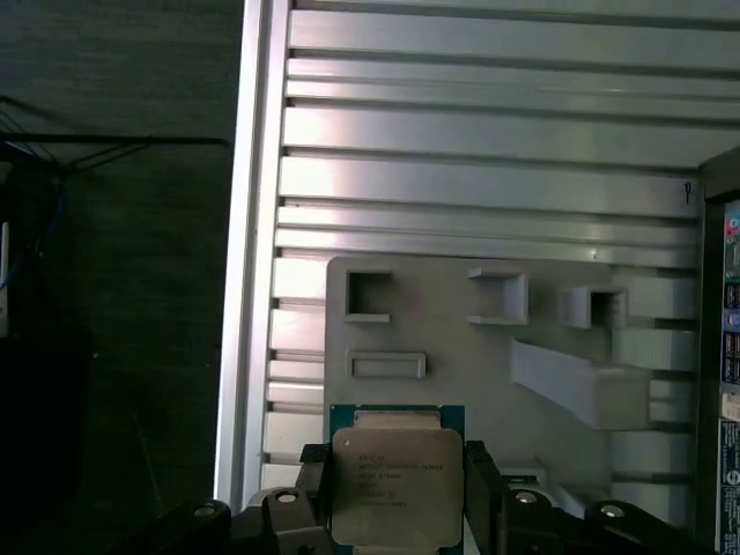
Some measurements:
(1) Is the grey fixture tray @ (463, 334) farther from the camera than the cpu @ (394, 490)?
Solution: yes
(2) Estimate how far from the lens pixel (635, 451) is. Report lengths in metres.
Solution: about 0.351 m
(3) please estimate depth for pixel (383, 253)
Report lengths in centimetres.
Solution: about 36.0 cm
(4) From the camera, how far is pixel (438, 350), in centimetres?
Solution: about 34.7 cm
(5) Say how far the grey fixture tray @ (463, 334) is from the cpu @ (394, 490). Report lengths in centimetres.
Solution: about 21.2 cm
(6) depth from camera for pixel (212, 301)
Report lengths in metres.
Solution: about 1.202 m
